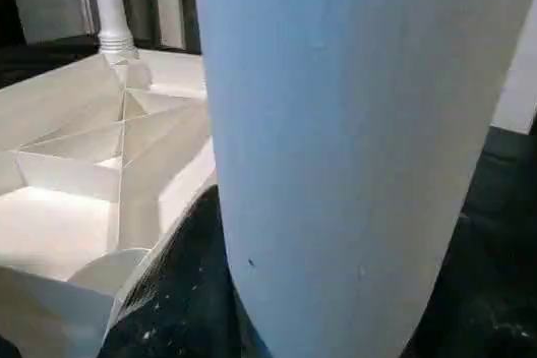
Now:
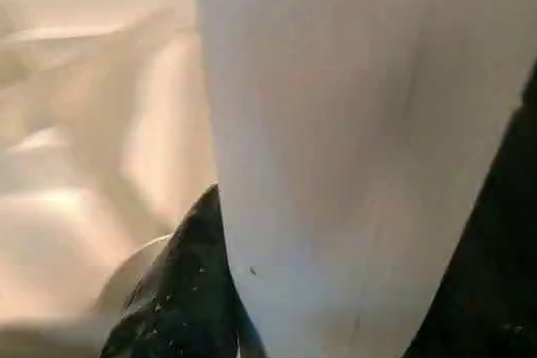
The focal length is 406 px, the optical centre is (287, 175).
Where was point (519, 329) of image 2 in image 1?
on the gripper
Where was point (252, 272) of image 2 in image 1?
moved
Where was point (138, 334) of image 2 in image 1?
on the gripper
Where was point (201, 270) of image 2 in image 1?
on the gripper
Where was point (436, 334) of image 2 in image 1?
on the gripper
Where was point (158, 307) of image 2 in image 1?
on the gripper
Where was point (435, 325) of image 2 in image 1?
on the gripper
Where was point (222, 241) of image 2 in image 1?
on the gripper
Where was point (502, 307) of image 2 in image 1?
on the gripper
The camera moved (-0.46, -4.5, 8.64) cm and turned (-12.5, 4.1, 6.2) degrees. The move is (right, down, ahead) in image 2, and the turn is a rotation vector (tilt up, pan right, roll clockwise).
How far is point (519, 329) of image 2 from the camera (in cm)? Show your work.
Same point in image 1: it moves with the camera, so can't triangulate
Estimated depth ≈ 5.8 cm
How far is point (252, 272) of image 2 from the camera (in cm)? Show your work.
Same point in image 1: it moved, so can't triangulate
Estimated depth ≈ 6.8 cm
